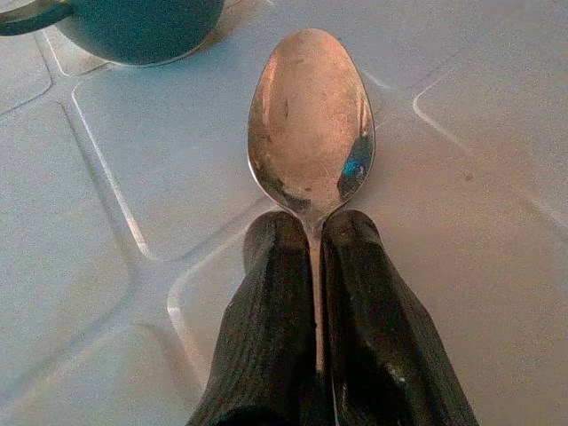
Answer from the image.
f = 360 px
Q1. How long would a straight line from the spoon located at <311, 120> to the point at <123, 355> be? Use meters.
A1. Around 0.089 meters.

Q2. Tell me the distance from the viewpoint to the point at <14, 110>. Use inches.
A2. About 6.3 inches.

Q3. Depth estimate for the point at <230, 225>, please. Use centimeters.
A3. Estimated at 11.6 centimeters.

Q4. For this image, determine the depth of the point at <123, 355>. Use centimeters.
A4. It's 9.7 centimeters away.

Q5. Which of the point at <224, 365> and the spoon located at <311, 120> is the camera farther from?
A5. That would be the spoon located at <311, 120>.

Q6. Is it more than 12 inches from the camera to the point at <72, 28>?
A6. No

